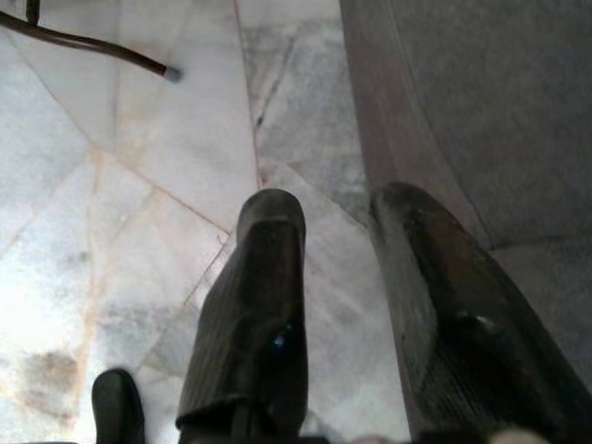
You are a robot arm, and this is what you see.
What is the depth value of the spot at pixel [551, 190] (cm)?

28.8cm

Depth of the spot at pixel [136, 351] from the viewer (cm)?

63.5cm

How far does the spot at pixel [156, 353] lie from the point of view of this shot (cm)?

63.5cm

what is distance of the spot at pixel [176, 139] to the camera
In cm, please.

71.9cm

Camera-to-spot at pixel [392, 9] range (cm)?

35.4cm

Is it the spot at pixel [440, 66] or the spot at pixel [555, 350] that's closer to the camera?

the spot at pixel [555, 350]

